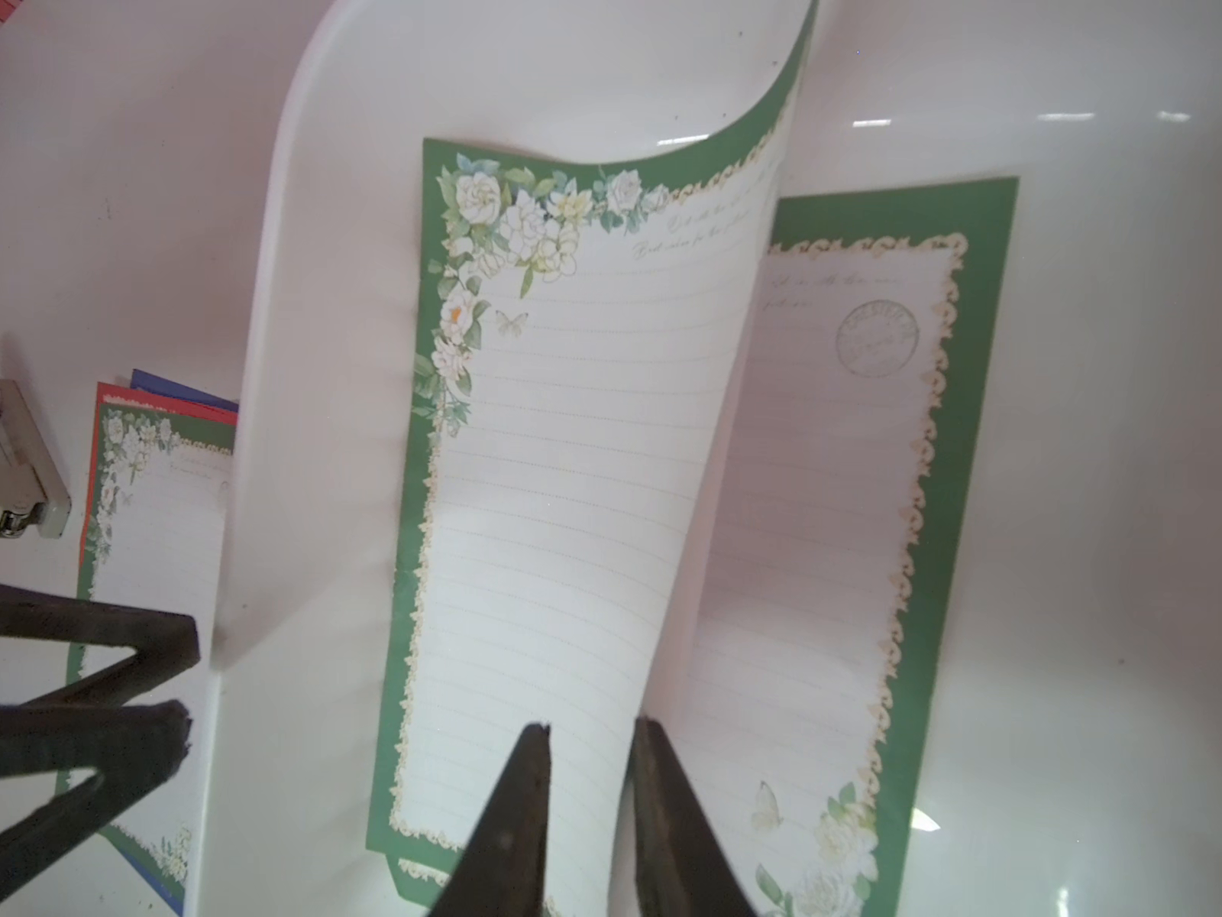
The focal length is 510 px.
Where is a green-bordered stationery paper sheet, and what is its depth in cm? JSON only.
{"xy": [745, 475], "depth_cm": 15.9}
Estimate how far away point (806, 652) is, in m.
0.150
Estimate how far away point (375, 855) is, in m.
0.209
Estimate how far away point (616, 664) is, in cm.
17.4
